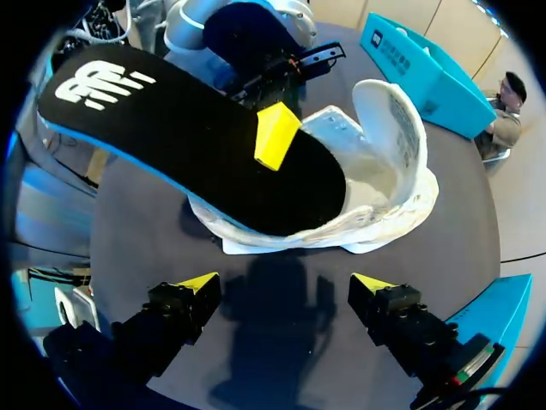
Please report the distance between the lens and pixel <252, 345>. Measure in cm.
Estimated at 17.1 centimeters.
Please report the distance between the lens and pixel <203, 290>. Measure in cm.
Estimated at 8.1 centimeters.
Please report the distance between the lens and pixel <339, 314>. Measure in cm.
Estimated at 17.8 centimeters.
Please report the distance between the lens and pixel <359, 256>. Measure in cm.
Estimated at 19.7 centimeters.
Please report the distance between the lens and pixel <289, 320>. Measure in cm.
Estimated at 18.0 centimeters.
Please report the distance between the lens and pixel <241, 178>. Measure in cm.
Estimated at 10.3 centimeters.
